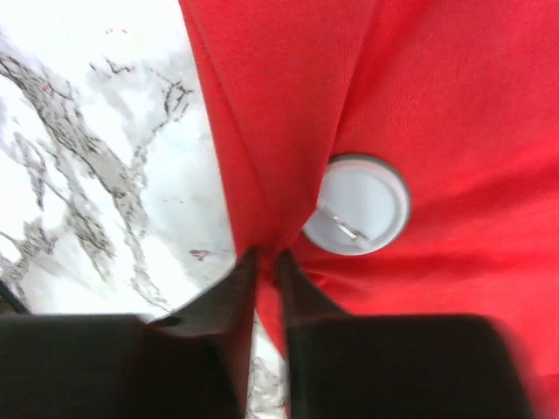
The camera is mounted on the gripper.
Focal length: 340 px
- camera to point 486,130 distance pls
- 4.5 inches or so.
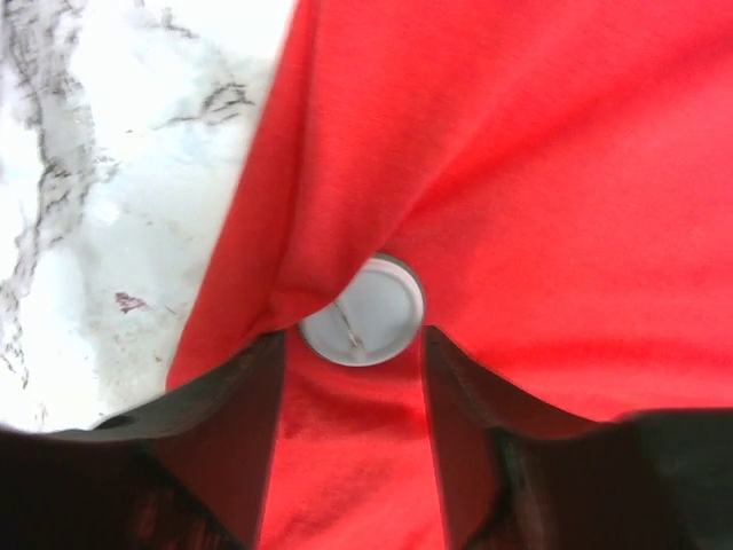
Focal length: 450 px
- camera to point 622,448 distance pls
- 1.4 inches or so.
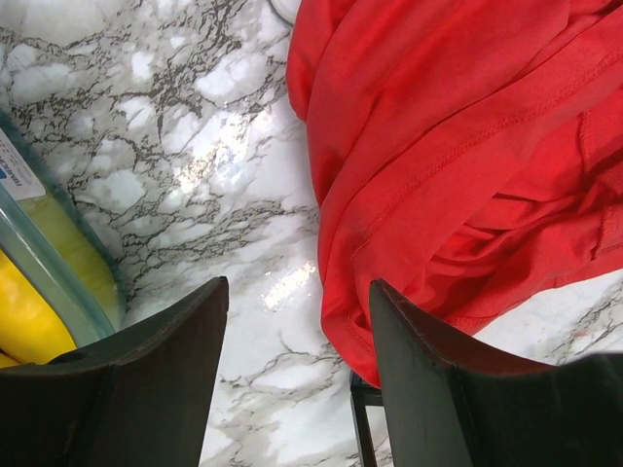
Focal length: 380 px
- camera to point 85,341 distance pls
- 6.2 inches or so.
